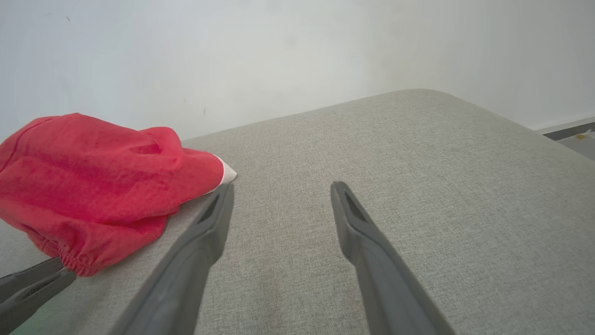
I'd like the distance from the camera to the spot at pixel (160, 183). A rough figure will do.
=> Approximately 0.21m.
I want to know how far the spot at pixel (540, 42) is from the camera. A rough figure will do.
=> Approximately 0.59m.
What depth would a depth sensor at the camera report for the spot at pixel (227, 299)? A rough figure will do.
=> Approximately 0.16m.
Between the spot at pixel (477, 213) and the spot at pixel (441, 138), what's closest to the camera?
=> The spot at pixel (477, 213).
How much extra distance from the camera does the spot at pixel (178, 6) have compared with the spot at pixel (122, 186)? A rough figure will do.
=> Approximately 0.28m.
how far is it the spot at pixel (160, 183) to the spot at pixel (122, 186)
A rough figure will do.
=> Approximately 0.03m.
